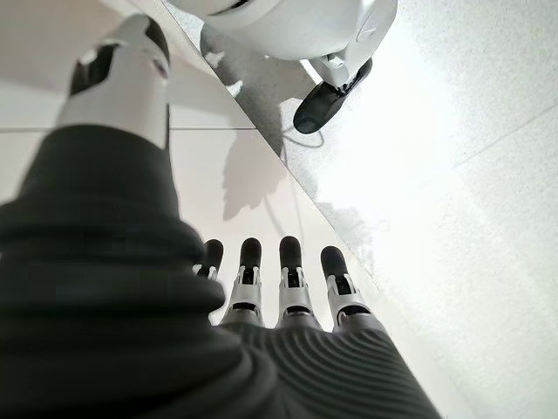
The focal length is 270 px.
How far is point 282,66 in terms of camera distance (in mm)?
577

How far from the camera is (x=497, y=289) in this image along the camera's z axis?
55.9 cm

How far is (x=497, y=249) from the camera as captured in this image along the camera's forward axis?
1.811 feet

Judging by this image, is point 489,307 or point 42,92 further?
point 489,307

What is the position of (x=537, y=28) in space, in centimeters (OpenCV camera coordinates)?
(46.8, -28.0, 47.3)

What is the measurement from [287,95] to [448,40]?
0.298 metres

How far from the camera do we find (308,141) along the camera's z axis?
0.598 metres

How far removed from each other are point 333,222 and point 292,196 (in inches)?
7.47

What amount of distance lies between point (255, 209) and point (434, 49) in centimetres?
46.7

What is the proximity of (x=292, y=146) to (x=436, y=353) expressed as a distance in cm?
53.3

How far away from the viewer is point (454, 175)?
1.802 ft

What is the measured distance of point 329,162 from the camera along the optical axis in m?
0.597

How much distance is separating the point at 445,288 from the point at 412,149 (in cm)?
29.4

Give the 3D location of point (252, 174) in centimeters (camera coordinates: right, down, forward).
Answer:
(-1.1, -2.8, 38.7)

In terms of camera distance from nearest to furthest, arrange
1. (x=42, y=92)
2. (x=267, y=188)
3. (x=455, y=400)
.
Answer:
(x=42, y=92), (x=267, y=188), (x=455, y=400)

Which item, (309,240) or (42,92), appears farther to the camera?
(309,240)

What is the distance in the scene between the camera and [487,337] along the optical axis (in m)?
0.570

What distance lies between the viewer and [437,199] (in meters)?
0.564

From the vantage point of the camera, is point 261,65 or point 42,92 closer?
point 42,92

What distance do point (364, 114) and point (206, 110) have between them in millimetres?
338

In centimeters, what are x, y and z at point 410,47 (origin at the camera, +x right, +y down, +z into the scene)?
(27.8, -27.1, 52.2)

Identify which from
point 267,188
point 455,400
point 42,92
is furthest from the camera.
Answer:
point 455,400

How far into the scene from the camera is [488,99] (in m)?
0.512
